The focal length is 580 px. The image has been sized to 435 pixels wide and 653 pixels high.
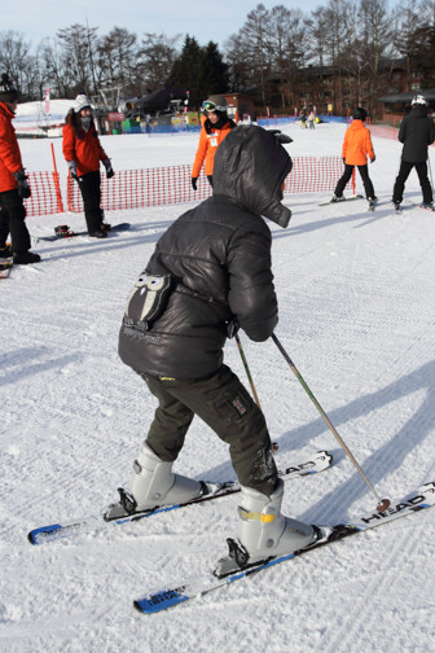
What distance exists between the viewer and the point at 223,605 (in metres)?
2.15

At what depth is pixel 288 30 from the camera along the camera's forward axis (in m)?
66.3

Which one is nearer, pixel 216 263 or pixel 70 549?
pixel 216 263

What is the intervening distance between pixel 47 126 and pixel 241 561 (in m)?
45.2

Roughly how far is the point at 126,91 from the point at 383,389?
244 feet

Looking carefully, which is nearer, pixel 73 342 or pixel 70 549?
pixel 70 549

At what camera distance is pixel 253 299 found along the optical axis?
1958 millimetres

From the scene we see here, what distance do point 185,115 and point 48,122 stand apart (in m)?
12.1

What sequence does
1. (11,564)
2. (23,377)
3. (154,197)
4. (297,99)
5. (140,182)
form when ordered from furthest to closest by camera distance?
(297,99) → (140,182) → (154,197) → (23,377) → (11,564)

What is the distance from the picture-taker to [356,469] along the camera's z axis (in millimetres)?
2873

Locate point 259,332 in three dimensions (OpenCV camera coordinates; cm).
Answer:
(15, 2, 202)

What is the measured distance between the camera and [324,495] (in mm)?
2780

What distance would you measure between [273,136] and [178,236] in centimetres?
54

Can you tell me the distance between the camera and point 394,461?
302cm

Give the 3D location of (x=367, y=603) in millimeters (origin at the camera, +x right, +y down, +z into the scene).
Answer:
(550, 1014, 2150)

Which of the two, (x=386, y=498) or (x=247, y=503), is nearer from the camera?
(x=247, y=503)

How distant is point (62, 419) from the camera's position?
3503 mm

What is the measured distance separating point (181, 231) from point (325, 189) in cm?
1197

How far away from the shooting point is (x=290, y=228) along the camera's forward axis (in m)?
8.90

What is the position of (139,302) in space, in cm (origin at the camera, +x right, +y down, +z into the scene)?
(-29, -9, 212)

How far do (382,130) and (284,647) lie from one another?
36.7 metres

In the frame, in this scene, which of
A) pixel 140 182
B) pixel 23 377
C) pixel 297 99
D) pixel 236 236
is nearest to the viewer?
pixel 236 236

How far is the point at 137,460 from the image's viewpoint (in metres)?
2.56
